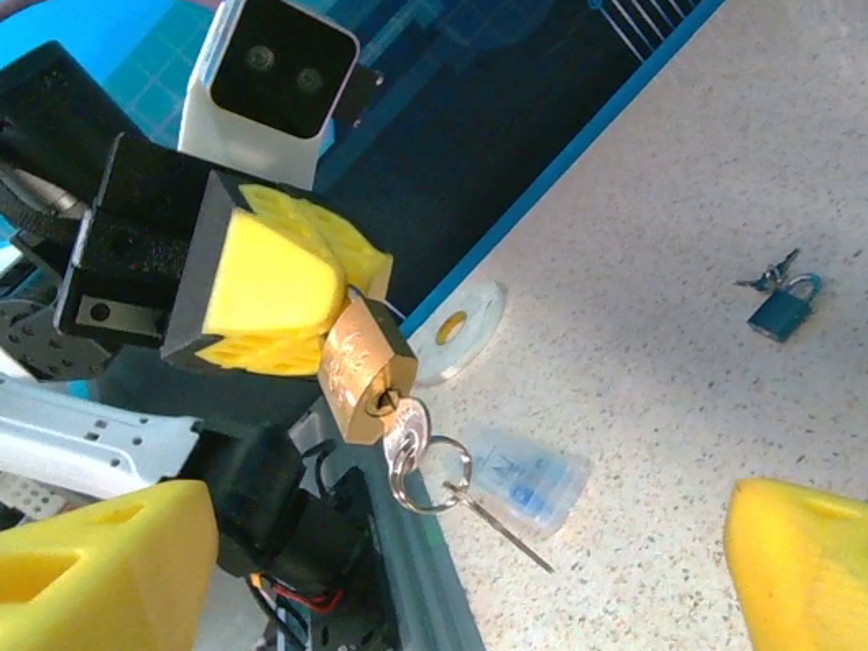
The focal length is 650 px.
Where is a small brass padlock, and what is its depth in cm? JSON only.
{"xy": [780, 316], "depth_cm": 34.4}
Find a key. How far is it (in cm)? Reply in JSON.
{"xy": [469, 502], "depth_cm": 42.1}
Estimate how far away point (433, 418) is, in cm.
56.1
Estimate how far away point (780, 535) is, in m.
0.08
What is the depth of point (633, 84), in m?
0.76
